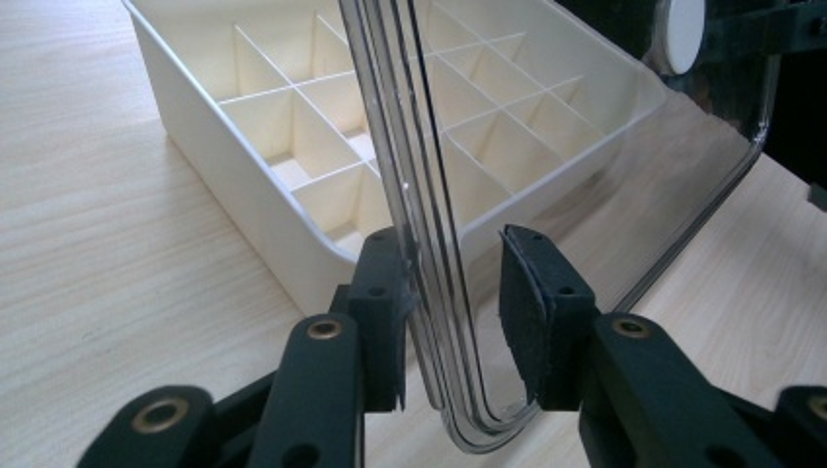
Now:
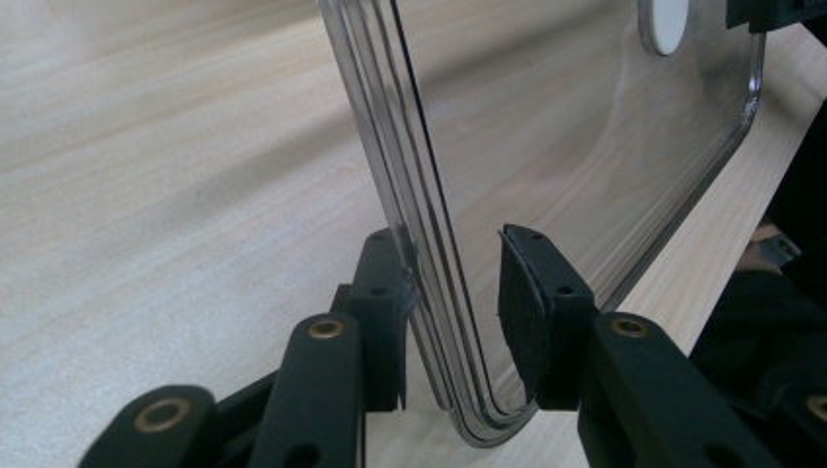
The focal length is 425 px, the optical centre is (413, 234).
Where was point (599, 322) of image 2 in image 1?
on the gripper
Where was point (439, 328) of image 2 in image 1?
moved
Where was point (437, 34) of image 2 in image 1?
hidden
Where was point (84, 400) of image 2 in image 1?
out of view
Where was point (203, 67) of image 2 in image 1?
hidden
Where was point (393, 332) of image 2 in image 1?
on the gripper
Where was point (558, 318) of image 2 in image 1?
on the gripper
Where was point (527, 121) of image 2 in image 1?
hidden
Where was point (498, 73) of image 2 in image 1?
hidden
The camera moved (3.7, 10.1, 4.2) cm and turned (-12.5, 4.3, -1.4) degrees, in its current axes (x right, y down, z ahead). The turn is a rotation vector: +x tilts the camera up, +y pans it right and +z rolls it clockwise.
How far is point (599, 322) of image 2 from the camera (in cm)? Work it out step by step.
Same point in image 1: it moves with the camera, so can't triangulate
Estimated depth: about 7.2 cm
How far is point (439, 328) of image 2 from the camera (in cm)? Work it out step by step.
Same point in image 1: it moved, so can't triangulate
Estimated depth: about 9.6 cm
